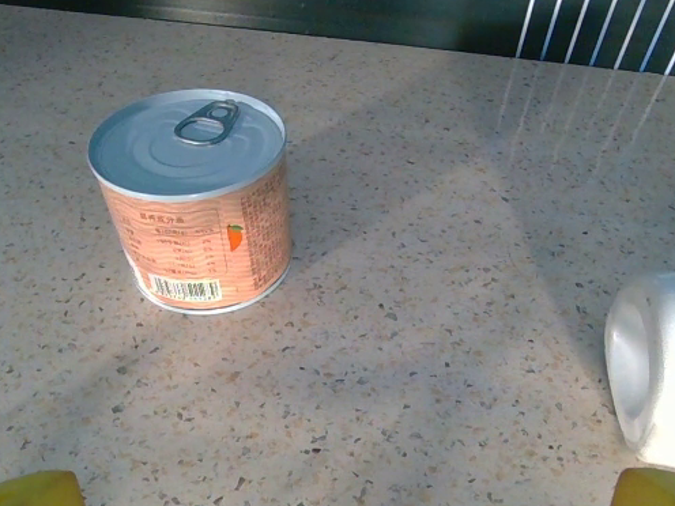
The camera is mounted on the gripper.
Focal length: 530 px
Let's figure out how wide the can at <187, 162> is. Measure in millimeters. Number only.
Answer: 67
